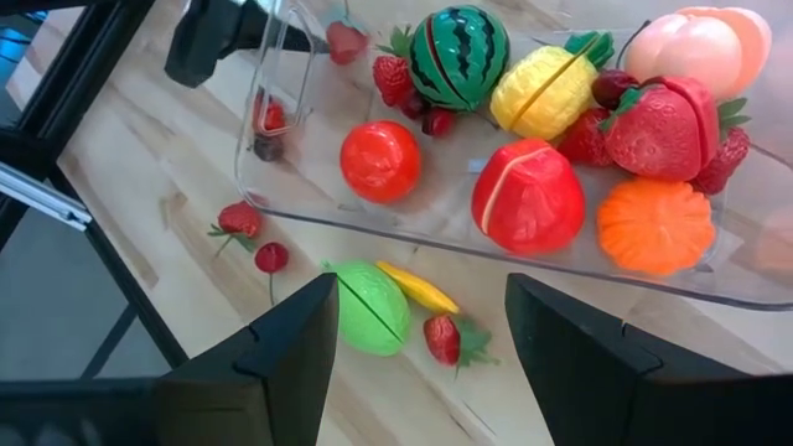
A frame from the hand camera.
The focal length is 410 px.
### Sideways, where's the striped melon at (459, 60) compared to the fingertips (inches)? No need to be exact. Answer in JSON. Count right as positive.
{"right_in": 1}

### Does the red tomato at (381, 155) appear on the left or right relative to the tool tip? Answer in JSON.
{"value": "left"}

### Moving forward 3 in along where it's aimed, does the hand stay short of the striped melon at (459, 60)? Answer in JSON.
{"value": true}

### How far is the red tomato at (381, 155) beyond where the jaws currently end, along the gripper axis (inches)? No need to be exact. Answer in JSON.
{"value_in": 6}

